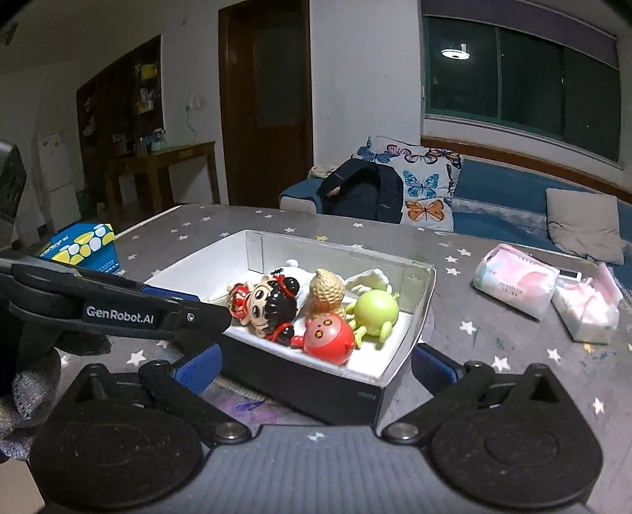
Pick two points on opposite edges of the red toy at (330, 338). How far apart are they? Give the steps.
True span ≈ 4.8 cm
Edge pixels: (306, 326), (352, 349)
Span in the image = √((352 − 306)² + (349 − 326)²) = 51 px
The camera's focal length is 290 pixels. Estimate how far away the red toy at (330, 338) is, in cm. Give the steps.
Distance = focal length × true span / span in the image = 290 × 4.8 / 51 = 27.3 cm
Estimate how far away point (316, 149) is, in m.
2.104
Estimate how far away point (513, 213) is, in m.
1.547
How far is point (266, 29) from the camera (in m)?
1.929
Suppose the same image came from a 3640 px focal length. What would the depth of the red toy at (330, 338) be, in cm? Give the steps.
Distance = focal length × true span / span in the image = 3640 × 4.8 / 51 = 342.6 cm
